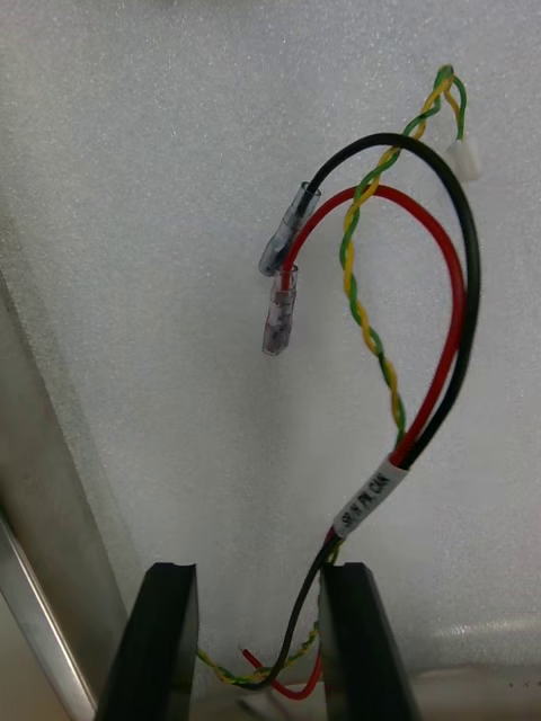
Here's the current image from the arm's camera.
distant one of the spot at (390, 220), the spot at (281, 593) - the spot at (281, 593)
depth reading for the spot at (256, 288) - 4.4 inches
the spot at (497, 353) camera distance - 4.4 inches
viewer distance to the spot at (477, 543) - 5.2 inches
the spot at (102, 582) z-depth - 5.5 inches
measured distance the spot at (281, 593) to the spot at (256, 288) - 3.9 inches
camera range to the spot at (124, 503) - 5.4 inches
